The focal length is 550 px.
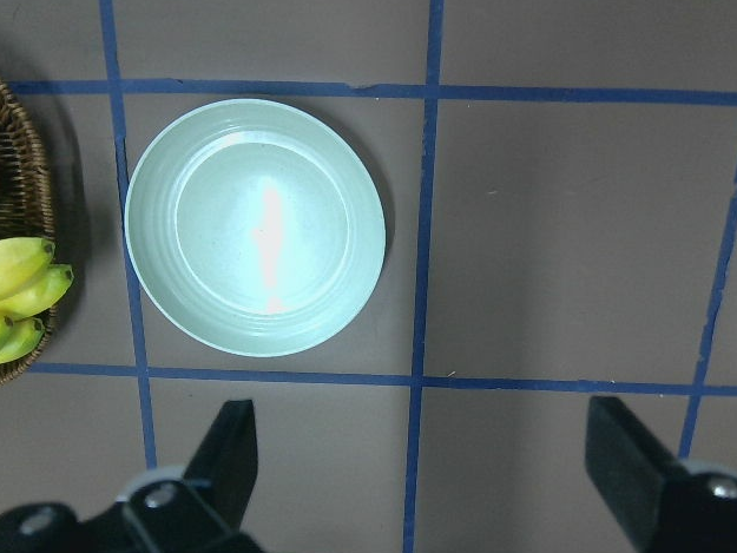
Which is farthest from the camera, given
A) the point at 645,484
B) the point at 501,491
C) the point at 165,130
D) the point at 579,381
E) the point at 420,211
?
the point at 501,491

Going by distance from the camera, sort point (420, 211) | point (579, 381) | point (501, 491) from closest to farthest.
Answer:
point (420, 211), point (579, 381), point (501, 491)

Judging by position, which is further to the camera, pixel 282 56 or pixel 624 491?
pixel 282 56

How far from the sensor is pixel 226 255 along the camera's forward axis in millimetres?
441

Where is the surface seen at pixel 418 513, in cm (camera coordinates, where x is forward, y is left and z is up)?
(50.8, -4.6, -21.9)

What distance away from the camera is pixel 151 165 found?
410 millimetres

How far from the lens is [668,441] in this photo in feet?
1.562

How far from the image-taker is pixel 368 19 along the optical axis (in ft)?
1.295

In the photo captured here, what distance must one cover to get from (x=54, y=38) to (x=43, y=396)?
11.81 inches

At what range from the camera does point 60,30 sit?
1.337 ft

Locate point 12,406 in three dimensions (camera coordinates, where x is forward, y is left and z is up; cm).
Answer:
(49.8, 31.8, -11.6)

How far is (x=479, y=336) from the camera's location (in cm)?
45.7

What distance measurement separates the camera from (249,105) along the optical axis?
39.4cm

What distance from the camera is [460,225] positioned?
0.433 metres

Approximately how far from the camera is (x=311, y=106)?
41.3 cm

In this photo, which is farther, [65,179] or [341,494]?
[341,494]

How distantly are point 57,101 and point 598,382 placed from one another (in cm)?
48.7

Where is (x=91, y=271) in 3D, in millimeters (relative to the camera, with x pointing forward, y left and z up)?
(458, 228, 4)

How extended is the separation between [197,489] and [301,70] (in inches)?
14.01

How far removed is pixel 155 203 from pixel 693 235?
41.8 cm

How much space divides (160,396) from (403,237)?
255 mm

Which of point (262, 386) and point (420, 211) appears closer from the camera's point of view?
point (420, 211)

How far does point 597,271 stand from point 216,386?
33.3cm
